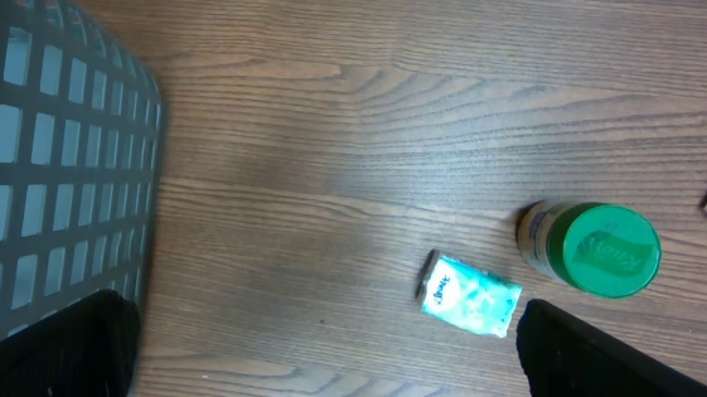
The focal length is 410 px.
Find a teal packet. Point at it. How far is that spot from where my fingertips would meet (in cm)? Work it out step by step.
Where the fingertips would meet: pixel (320, 316), depth ≈ 9.5 cm
Teal packet: pixel (466, 296), depth ≈ 34.3 cm
Forward = object depth - fingertip depth = 34.3 - 9.5 = 24.8 cm
Right of the fingertips ≈ 12.1 cm
Down from the fingertips ≈ 7.2 cm
Distance = √(forward² + right² + down²) = √(24.8² + 12.1² + 7.2²) = 28.5 cm
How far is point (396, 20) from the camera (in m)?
0.38
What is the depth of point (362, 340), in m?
0.38
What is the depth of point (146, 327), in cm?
39.4
